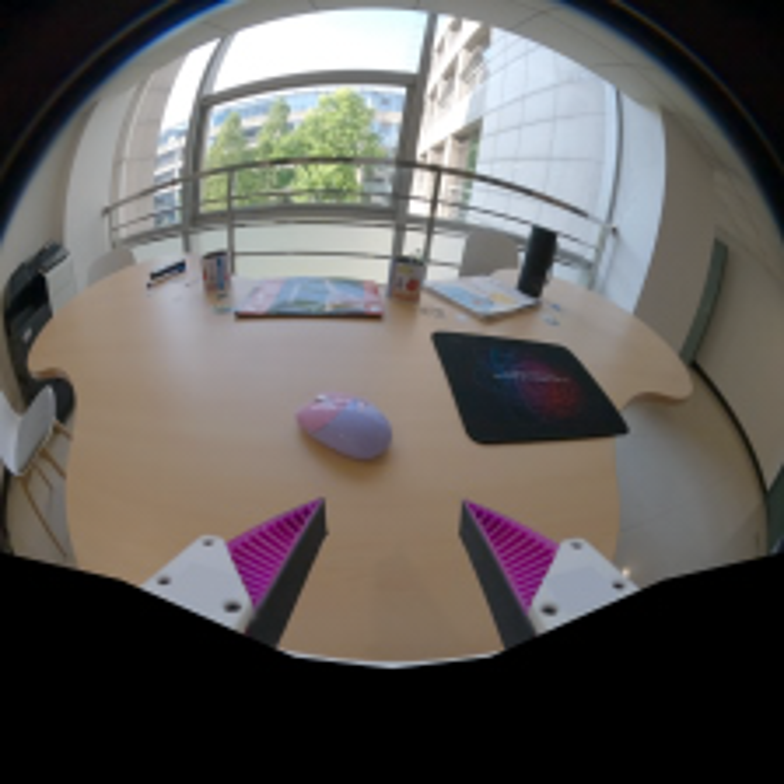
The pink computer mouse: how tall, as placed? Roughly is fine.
~4 cm
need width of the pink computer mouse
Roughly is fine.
~5 cm
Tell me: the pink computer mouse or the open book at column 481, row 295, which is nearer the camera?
The pink computer mouse
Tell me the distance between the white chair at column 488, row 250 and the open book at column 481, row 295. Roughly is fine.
~91 cm
